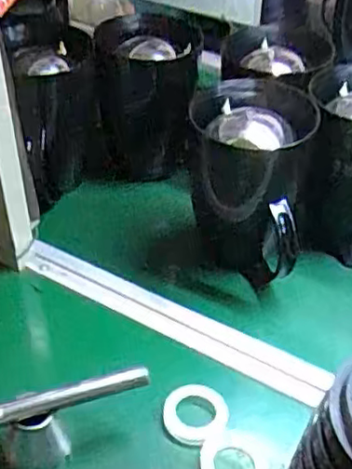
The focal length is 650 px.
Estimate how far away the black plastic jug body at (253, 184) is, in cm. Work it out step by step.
Opposite edges: (256, 79), (256, 292)
Physical span ≈ 23.6 cm
Apparent span = 292 - 79 = 213 px
Distance from the camera = focal length · physical span / apparent span = 650 · 23.6 / 213 = 72.0 cm
